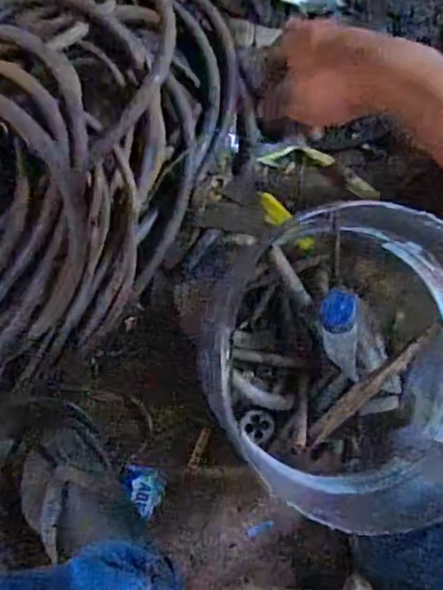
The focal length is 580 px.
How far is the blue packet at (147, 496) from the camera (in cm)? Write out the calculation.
Endpoints: (146, 466), (147, 521)
Actual span: about 6.2 cm
Span in pixels = sqrt((147 - 146)^2 + (521 - 466)^2) = 55 px
Depth = focal length * actual span / span in pixels = 580 * 6.2 / 55 = 65.4 cm
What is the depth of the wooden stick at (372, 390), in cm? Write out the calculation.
Endpoints: (307, 445), (436, 325)
Actual span: about 17.1 cm
Span in pixels = sqrt((436 - 307)^2 + (445 - 325)^2) = 176 px
Depth = focal length * actual span / span in pixels = 580 * 17.1 / 176 = 56.4 cm
